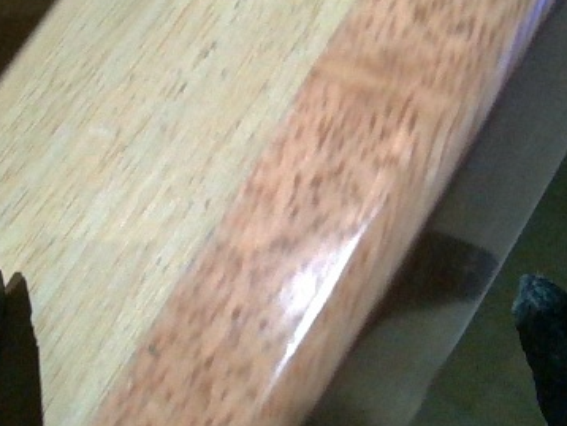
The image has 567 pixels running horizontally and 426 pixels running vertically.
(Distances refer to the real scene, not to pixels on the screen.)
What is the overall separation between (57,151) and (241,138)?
0.04 m

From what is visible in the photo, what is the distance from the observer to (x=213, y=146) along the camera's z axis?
0.333 feet

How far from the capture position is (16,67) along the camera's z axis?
12.1cm

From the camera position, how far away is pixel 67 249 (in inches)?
4.08

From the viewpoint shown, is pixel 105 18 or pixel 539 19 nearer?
pixel 539 19

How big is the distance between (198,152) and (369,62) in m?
0.04

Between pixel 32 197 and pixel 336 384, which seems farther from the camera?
pixel 32 197

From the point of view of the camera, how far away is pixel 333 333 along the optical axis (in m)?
0.07

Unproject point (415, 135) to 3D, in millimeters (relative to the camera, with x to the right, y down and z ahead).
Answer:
(14, -9, 70)

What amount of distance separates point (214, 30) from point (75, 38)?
31mm

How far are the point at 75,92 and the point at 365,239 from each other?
0.07 m

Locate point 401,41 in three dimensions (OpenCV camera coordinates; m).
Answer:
(0.014, -0.020, 0.074)

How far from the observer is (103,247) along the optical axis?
102 millimetres

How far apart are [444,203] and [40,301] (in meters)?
0.07

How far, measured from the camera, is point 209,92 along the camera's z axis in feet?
0.34

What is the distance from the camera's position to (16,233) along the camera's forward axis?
10.8 cm

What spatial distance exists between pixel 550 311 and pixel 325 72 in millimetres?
54

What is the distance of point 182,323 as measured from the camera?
71 millimetres

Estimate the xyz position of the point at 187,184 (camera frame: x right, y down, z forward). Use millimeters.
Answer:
(-16, -5, 101)

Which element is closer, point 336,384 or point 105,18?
point 336,384

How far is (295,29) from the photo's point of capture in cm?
10.2
